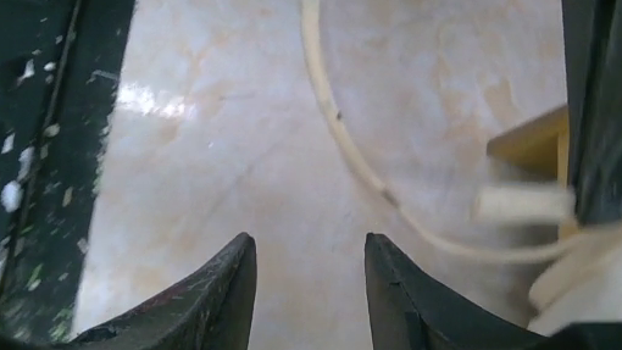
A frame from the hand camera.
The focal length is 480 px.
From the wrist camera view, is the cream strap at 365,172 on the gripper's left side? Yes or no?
no
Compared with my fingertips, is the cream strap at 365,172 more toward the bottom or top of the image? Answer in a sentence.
The cream strap at 365,172 is closer to the top edge than the fingertips.
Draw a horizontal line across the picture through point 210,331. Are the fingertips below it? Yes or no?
No.
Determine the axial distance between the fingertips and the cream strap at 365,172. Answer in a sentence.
The along-axis distance from the fingertips to the cream strap at 365,172 works out to 0.097 m.
